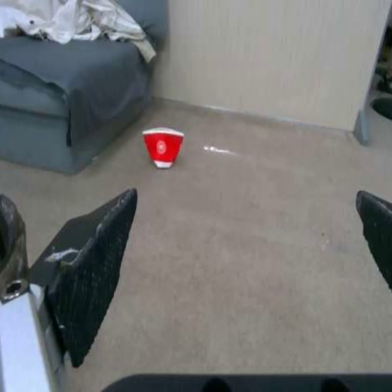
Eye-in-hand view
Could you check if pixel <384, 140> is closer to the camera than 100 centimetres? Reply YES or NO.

NO

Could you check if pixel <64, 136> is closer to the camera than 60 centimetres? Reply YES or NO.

NO

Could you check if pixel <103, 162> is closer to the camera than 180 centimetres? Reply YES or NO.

YES

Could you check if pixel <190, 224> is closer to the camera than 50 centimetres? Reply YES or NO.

NO

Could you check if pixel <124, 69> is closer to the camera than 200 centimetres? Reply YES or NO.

YES

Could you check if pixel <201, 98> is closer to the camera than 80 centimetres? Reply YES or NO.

NO

